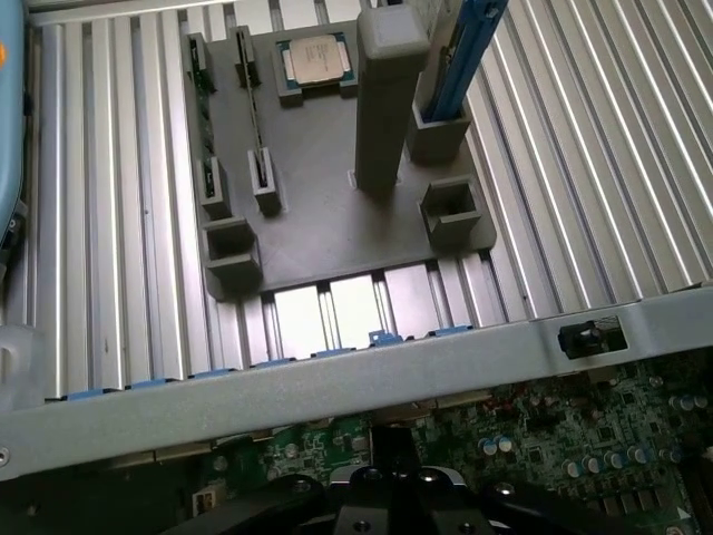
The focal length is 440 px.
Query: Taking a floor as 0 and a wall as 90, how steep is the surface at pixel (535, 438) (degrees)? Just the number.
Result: 1
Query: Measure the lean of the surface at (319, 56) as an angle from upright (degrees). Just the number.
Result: 88
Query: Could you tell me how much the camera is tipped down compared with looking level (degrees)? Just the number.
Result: 72
